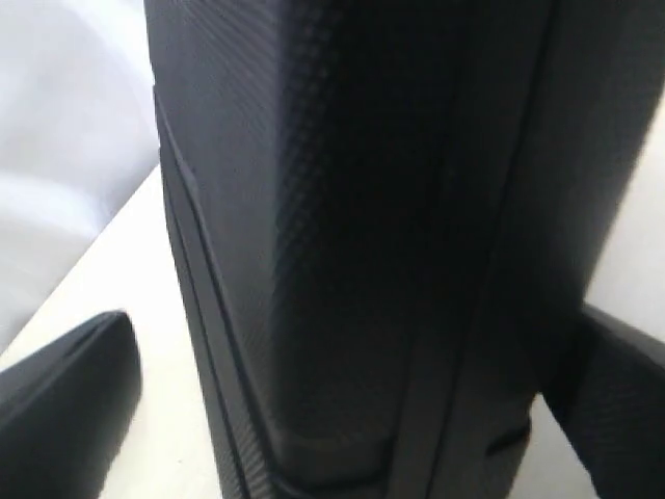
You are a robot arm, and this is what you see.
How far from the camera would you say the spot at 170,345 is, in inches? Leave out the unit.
13.4

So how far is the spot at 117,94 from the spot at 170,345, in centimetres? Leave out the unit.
22.3

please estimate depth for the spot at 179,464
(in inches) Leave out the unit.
11.3

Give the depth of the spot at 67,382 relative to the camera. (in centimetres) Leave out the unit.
8.6

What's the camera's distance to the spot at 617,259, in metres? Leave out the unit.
0.226

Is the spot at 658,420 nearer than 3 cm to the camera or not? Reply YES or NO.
NO.

